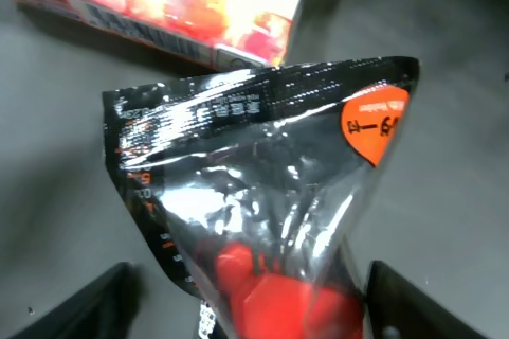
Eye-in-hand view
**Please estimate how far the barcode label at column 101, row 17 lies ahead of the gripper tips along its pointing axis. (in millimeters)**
14 millimeters

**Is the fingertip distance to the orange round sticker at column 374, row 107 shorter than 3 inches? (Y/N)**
Y

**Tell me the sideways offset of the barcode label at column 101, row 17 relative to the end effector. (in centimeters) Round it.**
left by 3 centimeters

